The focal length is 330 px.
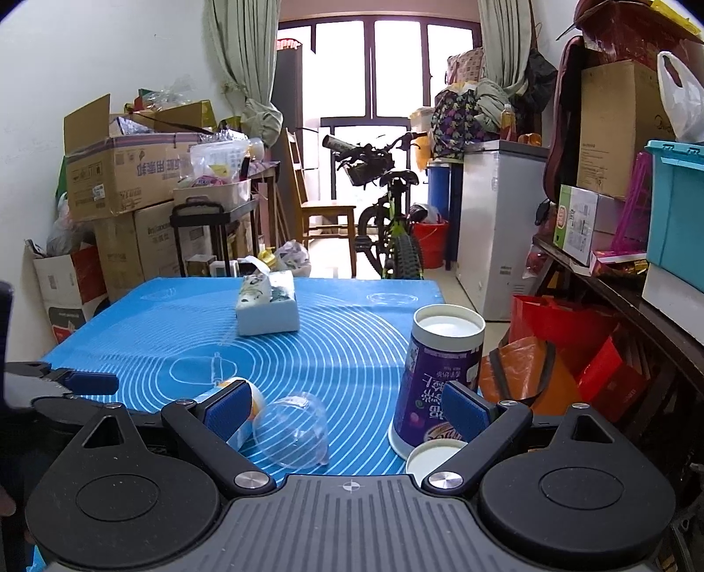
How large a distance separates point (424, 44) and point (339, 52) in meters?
0.805

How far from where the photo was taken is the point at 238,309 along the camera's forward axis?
0.442 meters

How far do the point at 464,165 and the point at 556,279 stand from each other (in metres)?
0.986

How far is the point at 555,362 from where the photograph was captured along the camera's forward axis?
605mm

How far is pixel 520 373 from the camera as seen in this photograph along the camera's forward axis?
1.972 ft

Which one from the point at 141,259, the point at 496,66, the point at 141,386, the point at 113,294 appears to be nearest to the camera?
the point at 141,386

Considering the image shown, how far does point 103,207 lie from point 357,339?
0.821m

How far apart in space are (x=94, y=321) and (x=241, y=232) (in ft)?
3.513

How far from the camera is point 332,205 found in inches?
75.68

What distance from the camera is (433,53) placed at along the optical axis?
7.648 feet

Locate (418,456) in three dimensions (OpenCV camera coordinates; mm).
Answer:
(39, 87, 176)

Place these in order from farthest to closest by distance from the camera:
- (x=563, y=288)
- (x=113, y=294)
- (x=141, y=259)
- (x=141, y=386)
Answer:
(x=563, y=288) → (x=113, y=294) → (x=141, y=259) → (x=141, y=386)

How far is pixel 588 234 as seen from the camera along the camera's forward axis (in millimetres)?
725

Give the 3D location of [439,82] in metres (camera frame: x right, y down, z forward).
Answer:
(0.804, -2.094, 2.435)

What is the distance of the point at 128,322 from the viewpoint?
1.638 ft

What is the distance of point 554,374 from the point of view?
1.905ft

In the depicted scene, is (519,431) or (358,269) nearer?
(519,431)

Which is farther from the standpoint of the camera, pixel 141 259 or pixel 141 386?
pixel 141 259

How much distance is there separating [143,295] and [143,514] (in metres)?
0.717

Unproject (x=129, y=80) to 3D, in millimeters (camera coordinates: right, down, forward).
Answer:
(-1211, -1241, 1141)

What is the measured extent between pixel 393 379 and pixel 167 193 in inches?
37.37

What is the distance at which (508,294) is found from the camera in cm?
136.3

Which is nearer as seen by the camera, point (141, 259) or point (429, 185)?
point (141, 259)
